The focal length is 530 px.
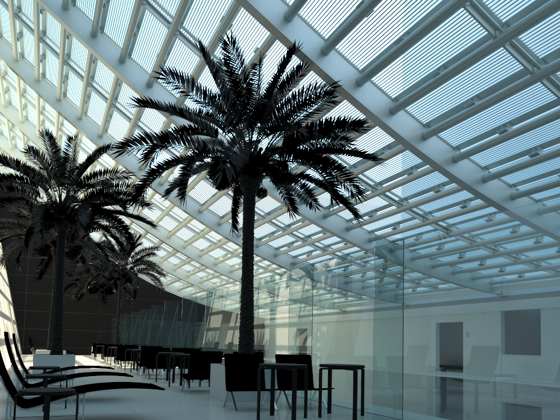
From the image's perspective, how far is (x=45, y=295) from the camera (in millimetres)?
36177

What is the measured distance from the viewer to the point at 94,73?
18.5m

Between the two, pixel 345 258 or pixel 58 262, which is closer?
pixel 345 258

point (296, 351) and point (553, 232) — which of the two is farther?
point (296, 351)

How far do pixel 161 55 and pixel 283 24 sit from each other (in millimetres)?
4635

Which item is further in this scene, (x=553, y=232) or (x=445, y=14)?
(x=445, y=14)

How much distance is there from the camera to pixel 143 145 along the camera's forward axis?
10.1m

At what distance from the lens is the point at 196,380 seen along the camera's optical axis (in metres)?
14.1

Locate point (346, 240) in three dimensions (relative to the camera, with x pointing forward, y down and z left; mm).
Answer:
(18015, 1028, -2280)

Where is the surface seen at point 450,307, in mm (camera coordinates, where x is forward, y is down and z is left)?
(6668, 1247, -2205)

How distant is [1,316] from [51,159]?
35.1ft

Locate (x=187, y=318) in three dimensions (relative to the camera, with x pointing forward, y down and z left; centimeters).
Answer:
(1752, 365, 316)

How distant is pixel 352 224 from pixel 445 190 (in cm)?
447

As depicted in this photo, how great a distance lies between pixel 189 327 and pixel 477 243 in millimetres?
12821

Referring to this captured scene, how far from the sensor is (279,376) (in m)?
8.74

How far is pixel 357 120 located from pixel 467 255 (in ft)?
13.5

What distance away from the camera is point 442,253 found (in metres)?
6.98

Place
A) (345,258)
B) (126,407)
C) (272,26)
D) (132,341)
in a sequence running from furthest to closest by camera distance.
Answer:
(132,341) → (272,26) → (345,258) → (126,407)

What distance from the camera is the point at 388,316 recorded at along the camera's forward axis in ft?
24.3

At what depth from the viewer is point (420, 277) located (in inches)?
288

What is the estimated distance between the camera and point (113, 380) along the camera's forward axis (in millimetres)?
13358

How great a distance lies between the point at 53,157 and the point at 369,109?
8.64m

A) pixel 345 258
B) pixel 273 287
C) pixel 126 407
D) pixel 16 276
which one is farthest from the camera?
pixel 16 276
